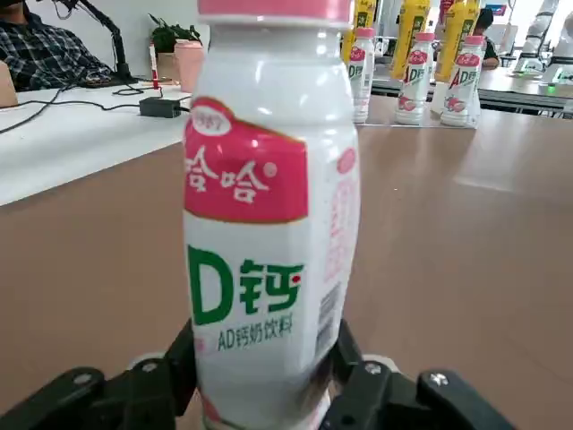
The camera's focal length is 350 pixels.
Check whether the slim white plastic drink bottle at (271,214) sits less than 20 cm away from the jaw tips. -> yes
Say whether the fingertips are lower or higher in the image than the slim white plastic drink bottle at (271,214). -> lower
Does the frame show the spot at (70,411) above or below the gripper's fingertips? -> below
